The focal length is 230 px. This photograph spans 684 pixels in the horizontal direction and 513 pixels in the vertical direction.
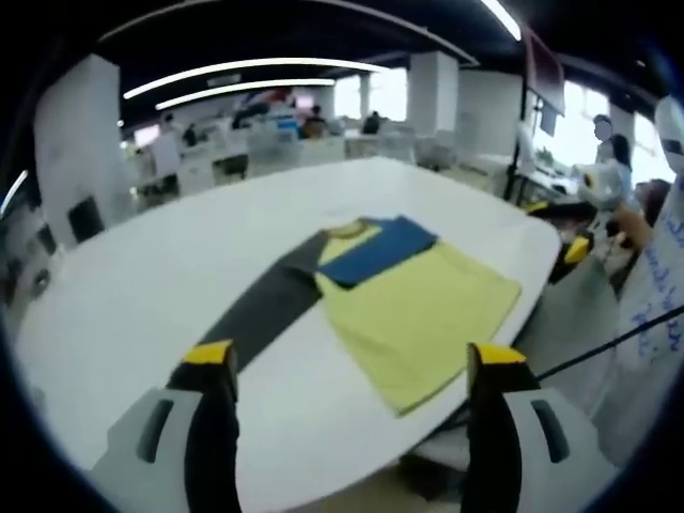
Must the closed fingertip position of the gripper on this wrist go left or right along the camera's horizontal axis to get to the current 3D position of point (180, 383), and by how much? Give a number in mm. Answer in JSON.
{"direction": "left", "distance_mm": 61}

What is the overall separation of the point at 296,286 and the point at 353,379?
0.205m

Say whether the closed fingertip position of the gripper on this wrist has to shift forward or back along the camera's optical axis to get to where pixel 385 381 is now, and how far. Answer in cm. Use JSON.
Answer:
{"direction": "forward", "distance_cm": 13.2}

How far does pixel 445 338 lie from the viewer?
1.013ft

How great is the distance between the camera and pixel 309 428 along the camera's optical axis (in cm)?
20.2

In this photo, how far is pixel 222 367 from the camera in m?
0.076

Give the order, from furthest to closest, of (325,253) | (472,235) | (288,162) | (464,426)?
1. (288,162)
2. (472,235)
3. (325,253)
4. (464,426)

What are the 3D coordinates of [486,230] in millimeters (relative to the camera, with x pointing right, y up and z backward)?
(417, 60, -602)

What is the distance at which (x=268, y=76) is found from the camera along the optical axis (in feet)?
15.522

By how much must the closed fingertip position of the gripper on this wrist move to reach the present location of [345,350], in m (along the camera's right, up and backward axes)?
(-0.004, -0.091, -0.176)

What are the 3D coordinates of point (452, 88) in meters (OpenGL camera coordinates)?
(2.100, 3.313, -3.425)

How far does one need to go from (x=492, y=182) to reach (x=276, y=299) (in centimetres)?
258.0

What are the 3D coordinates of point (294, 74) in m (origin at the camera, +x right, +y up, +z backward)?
(-1.630, 5.151, -5.049)

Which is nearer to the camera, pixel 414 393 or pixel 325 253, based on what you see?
pixel 414 393

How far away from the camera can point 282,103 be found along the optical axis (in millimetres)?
5431

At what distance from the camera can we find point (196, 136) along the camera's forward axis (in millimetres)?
4566

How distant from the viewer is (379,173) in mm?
1063

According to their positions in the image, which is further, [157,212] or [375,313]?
[157,212]

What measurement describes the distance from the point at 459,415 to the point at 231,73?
680.1cm

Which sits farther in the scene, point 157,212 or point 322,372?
point 157,212

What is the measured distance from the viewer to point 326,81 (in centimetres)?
561.4

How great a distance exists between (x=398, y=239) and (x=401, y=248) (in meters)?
0.036

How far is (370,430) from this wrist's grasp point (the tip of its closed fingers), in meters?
0.177

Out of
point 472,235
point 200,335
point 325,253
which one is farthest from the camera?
point 472,235

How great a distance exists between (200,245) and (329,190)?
0.506 metres

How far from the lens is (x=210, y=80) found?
3774mm

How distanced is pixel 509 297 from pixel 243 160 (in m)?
2.644
